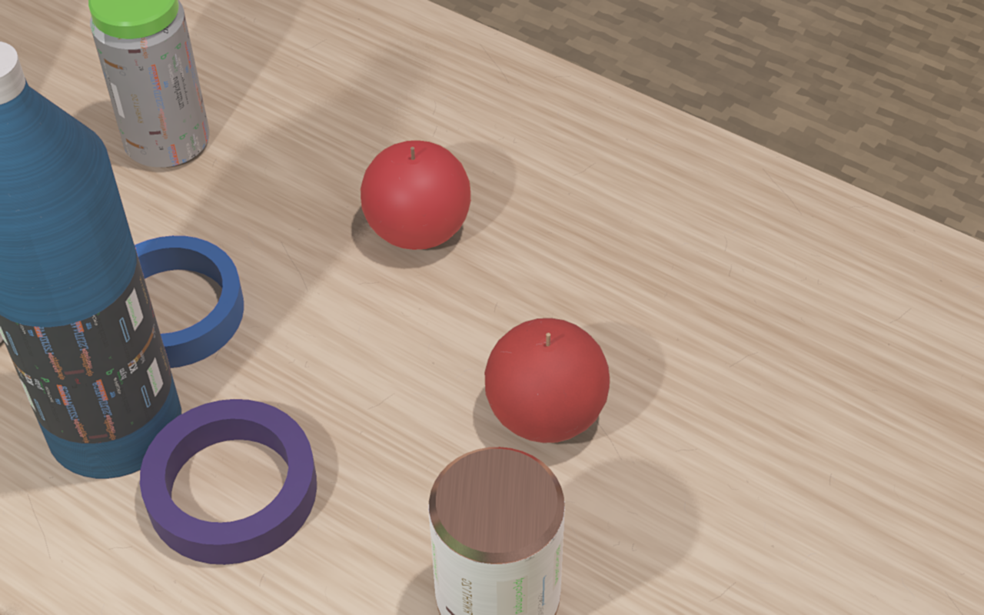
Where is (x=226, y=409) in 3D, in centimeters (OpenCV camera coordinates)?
(-16.9, 6.5, 97.1)

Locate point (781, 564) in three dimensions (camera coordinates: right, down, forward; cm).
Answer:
(17.5, 15.6, 92.3)

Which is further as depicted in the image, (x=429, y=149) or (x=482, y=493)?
(x=429, y=149)

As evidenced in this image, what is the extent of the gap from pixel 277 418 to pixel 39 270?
0.21 m

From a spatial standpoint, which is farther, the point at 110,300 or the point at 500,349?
the point at 500,349

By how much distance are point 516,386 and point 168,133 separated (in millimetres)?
352

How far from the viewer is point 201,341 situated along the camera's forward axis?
3.323ft

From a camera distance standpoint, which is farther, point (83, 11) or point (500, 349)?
point (83, 11)

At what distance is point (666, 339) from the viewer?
103.3 cm

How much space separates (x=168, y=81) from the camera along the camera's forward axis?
107.4cm

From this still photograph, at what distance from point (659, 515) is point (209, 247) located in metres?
0.36

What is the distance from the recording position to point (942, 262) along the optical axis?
1.07 m

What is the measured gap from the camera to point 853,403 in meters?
1.00

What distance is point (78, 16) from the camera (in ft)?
4.10

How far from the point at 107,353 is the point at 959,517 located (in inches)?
20.67

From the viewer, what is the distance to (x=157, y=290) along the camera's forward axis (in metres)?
1.06

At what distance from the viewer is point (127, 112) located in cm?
109.4
